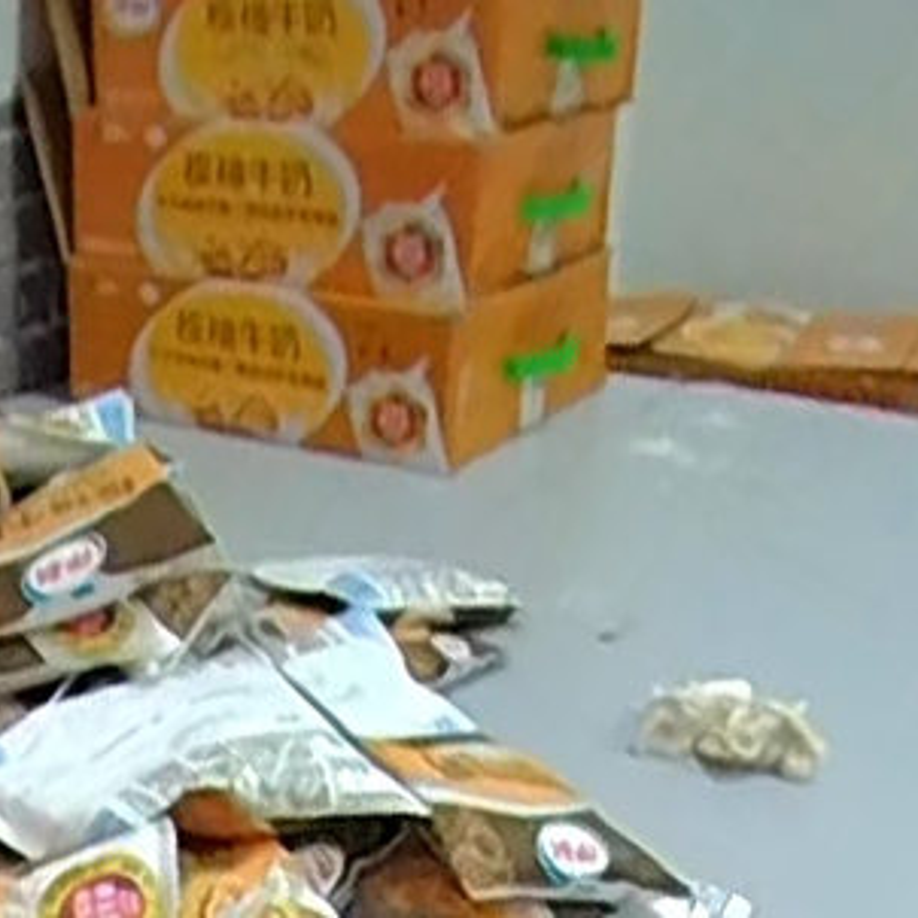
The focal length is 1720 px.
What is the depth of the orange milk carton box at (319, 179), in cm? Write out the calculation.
Endpoints: (41, 179), (608, 217)
Actual size ≈ 40.2 cm
Size in the image = √((608 − 41)² + (217 − 179)²) = 568 px
Depth = focal length × actual size ÷ size in the image = 1720 × 40.2 ÷ 568 = 121.7 cm
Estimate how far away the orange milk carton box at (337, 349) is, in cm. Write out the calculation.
Endpoints: (69, 366), (604, 359)
Actual size ≈ 39.1 cm
Size in the image = √((604 − 69)² + (366 − 359)²) = 535 px
Depth = focal length × actual size ÷ size in the image = 1720 × 39.1 ÷ 535 = 125.7 cm
